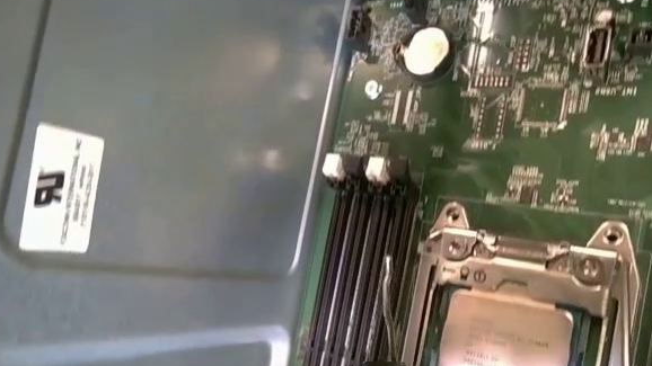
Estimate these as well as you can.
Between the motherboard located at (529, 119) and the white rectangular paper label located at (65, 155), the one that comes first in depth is the white rectangular paper label.
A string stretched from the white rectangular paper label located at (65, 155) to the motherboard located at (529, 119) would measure 0.15 m.
